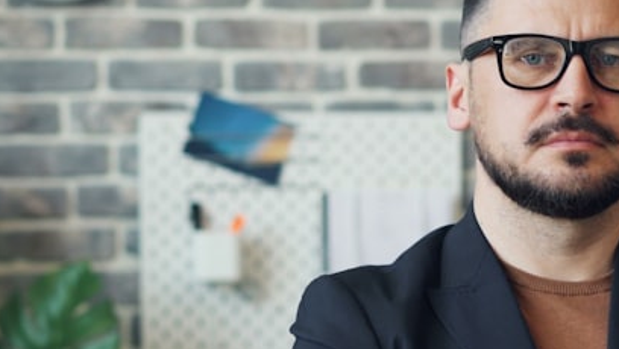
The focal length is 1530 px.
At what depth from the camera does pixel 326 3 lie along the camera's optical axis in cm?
329

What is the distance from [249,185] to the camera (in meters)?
3.25

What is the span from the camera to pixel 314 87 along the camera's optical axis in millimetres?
3278

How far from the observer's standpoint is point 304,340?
1698mm

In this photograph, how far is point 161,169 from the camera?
3.24 metres

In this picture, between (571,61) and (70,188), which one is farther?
(70,188)

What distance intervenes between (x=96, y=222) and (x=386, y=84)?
0.67 meters

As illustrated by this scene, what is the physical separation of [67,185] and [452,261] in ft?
5.49

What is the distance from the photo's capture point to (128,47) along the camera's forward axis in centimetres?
326

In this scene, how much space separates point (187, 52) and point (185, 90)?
0.08 metres

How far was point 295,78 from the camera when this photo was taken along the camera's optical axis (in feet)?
10.7

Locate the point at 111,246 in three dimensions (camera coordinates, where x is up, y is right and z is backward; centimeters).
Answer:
(-15, -41, -325)

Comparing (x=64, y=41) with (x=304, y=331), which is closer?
(x=304, y=331)

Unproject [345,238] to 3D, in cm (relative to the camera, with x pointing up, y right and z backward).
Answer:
(-14, 7, -324)

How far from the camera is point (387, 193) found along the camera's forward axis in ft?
10.7

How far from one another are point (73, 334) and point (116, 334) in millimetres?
81

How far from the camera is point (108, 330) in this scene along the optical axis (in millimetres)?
2974

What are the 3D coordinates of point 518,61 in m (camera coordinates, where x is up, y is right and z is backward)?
(0.12, 0.22, -1.61)

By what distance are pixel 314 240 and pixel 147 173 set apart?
370mm

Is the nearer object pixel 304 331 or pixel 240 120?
pixel 304 331

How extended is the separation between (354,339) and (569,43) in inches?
15.4
